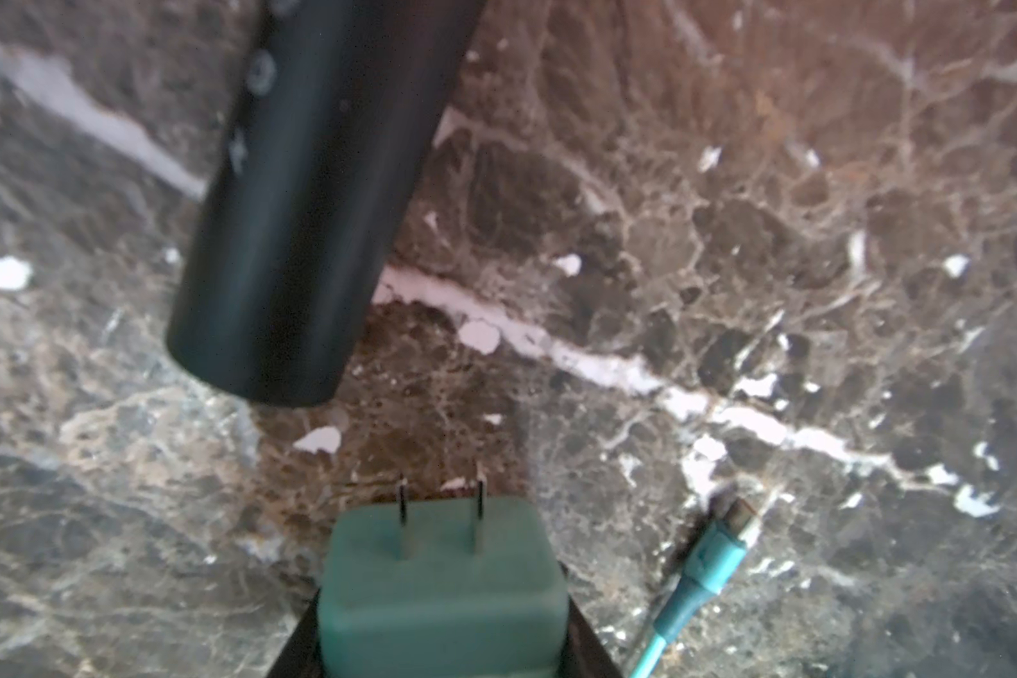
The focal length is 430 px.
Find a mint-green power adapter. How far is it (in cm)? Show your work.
Pixel: (444, 602)
Endpoints: (318, 626), (566, 626)
Size in pixels = 566 - 318 = 248 px
Real size ≈ 4.0 cm
Distance = focal length · real size / size in pixels = 430 · 4.0 / 248 = 6.9 cm
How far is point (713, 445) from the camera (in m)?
0.102
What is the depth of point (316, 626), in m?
0.078
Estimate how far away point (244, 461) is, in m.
0.082
